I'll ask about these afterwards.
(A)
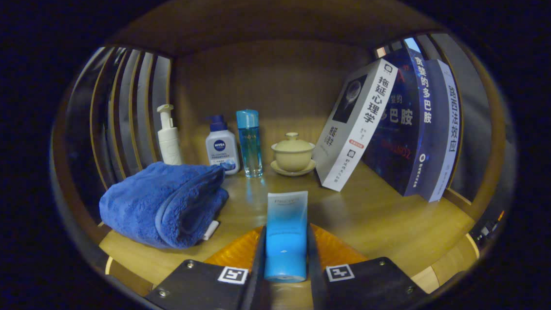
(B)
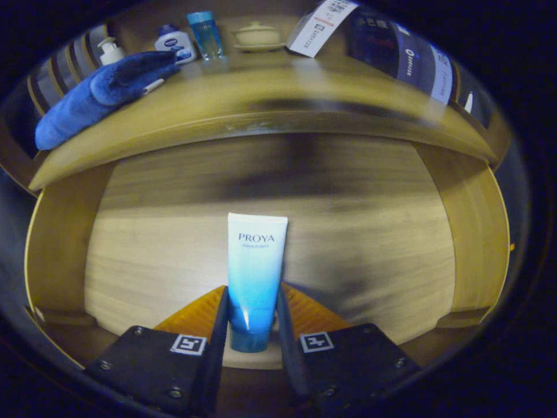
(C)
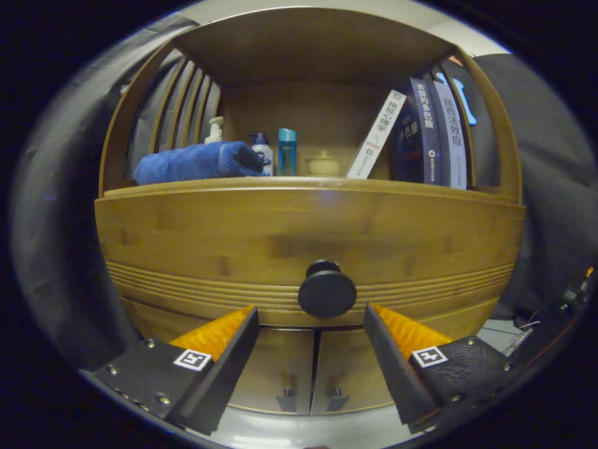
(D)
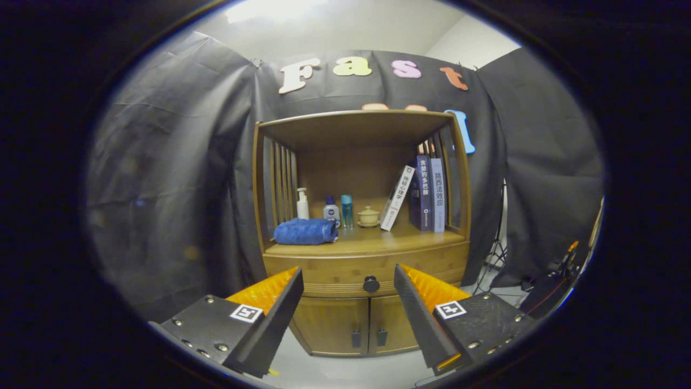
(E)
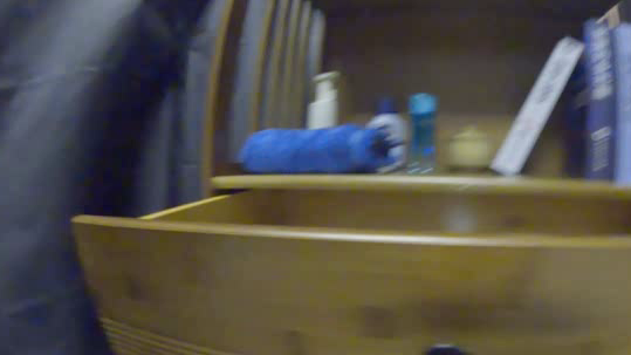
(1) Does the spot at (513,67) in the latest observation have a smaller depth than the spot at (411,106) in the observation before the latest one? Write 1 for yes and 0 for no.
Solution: 1
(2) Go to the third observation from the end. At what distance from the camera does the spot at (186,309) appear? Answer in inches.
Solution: Approximately 6.5 in.
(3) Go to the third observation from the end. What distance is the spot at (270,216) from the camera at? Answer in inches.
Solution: Approximately 6.1 in.
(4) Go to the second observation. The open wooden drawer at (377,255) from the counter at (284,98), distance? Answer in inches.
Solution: Approximately 7.1 in.
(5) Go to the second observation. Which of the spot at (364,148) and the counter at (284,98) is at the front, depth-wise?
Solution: The counter at (284,98).
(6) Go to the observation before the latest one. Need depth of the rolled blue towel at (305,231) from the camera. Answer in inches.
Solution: Approximately 18.1 in.
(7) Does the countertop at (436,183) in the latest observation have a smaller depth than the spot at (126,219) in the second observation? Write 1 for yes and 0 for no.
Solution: 0
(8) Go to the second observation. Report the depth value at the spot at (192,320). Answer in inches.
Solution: Approximately 3.0 in.
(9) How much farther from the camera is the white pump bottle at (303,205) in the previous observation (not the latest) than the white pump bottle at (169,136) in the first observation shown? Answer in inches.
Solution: 15.3 in.
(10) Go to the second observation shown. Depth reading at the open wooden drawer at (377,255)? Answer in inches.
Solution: Approximately 6.9 in.
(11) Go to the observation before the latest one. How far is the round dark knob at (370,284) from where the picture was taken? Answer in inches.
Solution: Approximately 13.9 in.
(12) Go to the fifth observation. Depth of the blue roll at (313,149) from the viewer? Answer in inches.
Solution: Approximately 17.6 in.
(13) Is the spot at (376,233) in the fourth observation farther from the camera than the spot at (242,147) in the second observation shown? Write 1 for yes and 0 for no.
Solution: 1
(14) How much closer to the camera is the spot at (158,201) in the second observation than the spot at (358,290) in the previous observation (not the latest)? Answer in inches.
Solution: 7.8 in.
